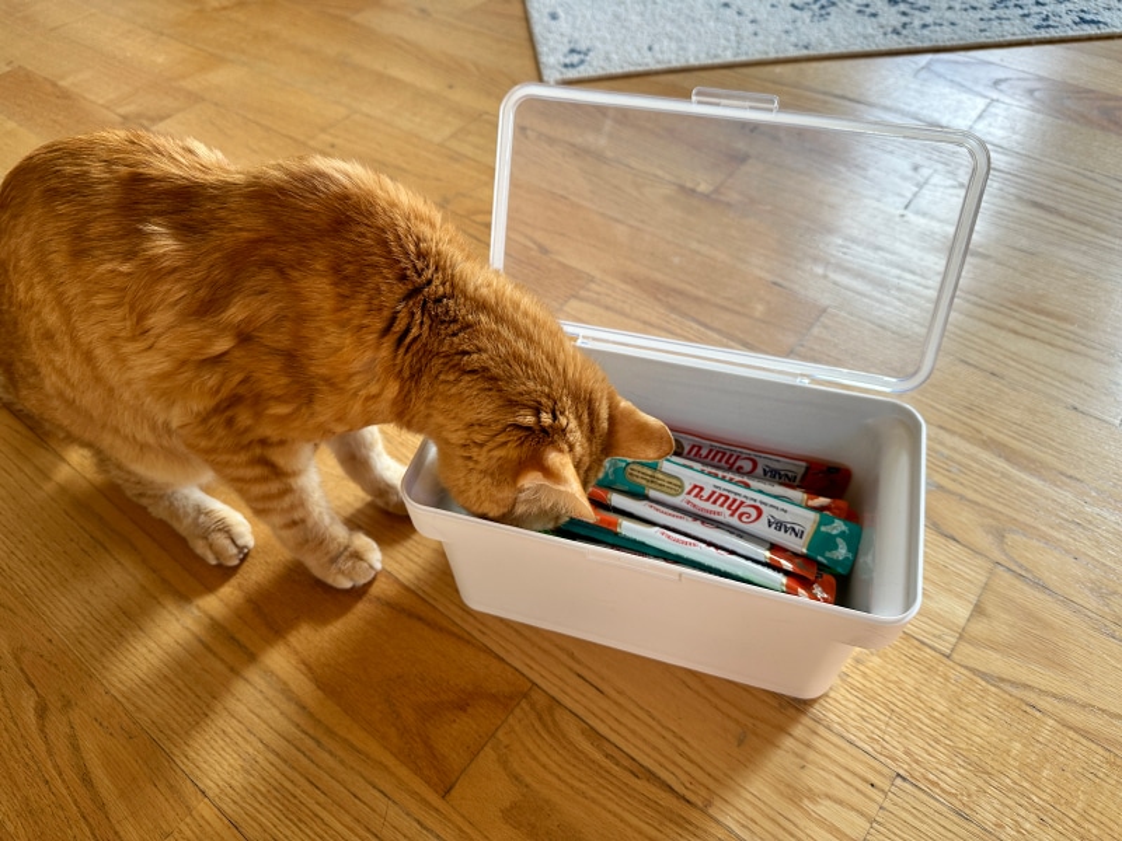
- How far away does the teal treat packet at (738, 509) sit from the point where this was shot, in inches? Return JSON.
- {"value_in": 21.6}
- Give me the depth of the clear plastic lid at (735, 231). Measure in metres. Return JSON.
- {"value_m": 0.726}
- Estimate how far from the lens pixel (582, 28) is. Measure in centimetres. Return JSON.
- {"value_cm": 91.7}
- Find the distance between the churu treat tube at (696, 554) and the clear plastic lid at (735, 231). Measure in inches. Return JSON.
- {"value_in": 11.1}
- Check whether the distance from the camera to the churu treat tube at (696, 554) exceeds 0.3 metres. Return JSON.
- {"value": true}
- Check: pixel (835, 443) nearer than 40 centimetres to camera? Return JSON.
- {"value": false}
